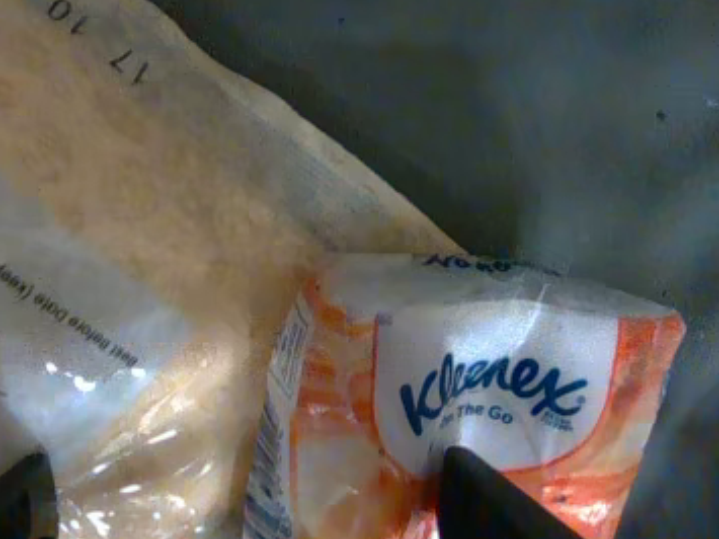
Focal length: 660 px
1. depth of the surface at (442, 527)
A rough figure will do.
The surface at (442, 527) sits about 94 mm away.
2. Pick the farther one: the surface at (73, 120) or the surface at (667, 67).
The more distant is the surface at (667, 67).
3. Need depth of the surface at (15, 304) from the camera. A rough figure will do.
Roughly 77 mm.
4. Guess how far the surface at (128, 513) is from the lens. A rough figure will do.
Looks like 96 mm.
